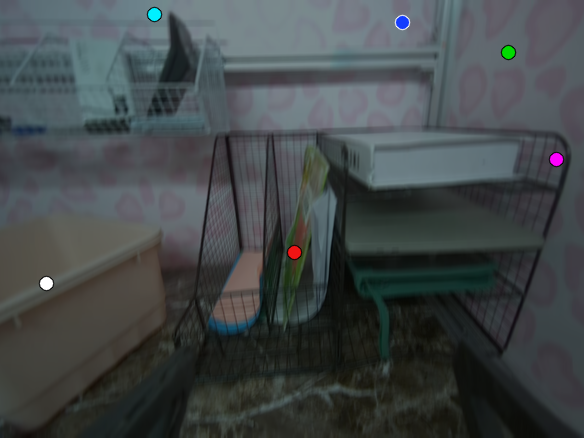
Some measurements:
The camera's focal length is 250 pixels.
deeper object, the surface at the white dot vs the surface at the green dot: surface at the green dot
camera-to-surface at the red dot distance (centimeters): 39.8
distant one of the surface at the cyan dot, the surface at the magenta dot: surface at the cyan dot
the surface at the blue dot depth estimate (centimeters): 45.6
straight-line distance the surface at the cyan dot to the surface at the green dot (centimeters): 57.7
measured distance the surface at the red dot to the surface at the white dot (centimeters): 28.1
